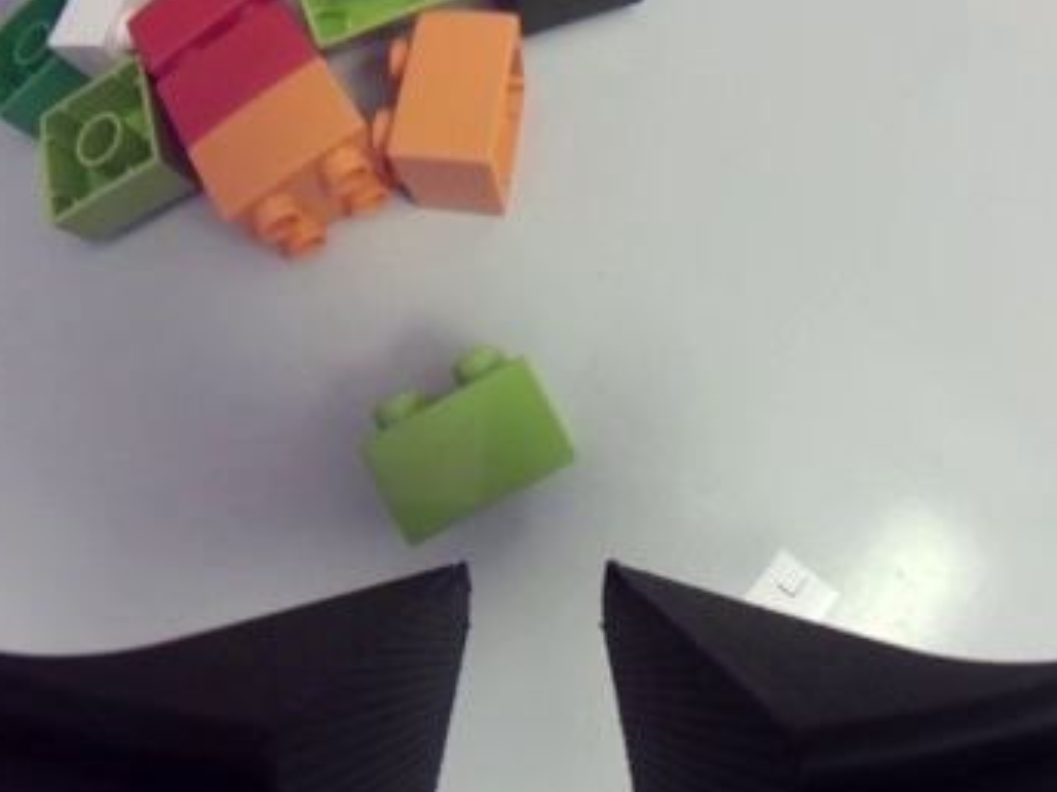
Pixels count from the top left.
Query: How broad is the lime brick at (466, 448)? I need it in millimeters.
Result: About 19 mm.
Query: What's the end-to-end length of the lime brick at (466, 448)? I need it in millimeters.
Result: Around 31 mm long.
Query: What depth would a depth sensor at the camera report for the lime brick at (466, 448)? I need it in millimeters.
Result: Depth: 112 mm.
